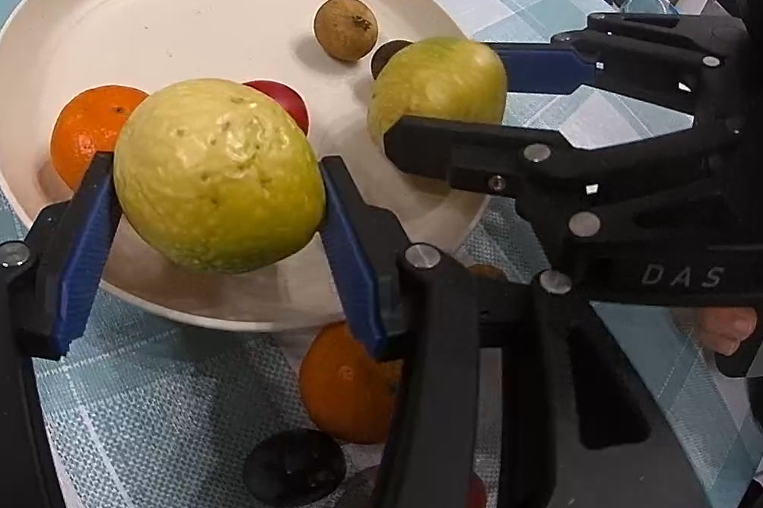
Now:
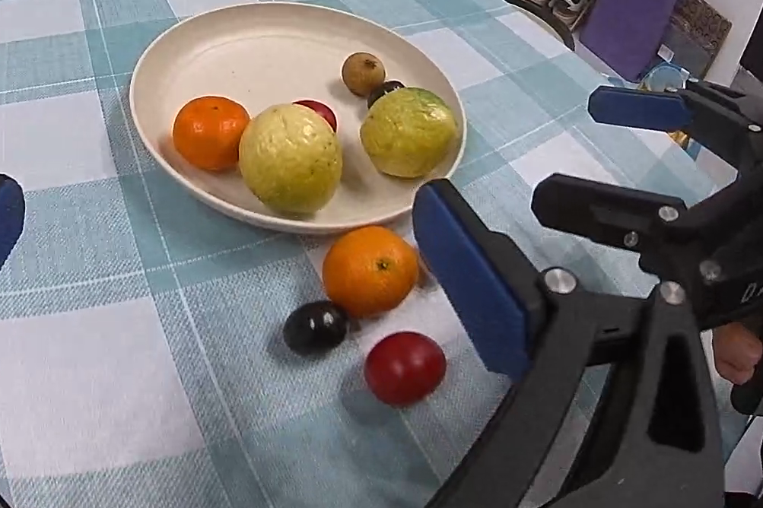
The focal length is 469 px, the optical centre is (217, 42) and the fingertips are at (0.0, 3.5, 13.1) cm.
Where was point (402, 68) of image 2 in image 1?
[395, 13]
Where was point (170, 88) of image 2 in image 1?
[51, 67]
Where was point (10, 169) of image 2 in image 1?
out of view
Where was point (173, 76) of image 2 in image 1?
[57, 45]
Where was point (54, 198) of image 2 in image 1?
out of view
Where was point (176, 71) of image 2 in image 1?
[62, 37]
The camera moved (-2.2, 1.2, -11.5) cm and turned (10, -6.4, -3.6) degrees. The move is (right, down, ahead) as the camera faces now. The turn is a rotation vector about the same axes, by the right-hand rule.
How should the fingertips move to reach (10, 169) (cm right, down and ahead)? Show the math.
Same point in image 1: out of view, so can't triangulate
Depth ≈ 27.0 cm
Right of the camera ≈ -13.2 cm
Down from the camera ≈ 8.1 cm
From the fingertips = (right, down, depth) - fingertips = (-13.2, 8.1, 27.0) - (0.0, 3.5, 13.1) = (-13.2, 4.6, 13.9) cm
Would the fingertips close on that exact spot? no
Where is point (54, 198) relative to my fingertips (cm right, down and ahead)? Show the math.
Same point in image 1: out of view, so can't triangulate
Depth ≈ 25.6 cm
Right of the camera ≈ -9.7 cm
Down from the camera ≈ 9.2 cm
From the fingertips = (right, down, depth) - fingertips = (-9.7, 9.2, 25.6) - (0.0, 3.5, 13.1) = (-9.7, 5.7, 12.5) cm
Would the fingertips close on that exact spot? no
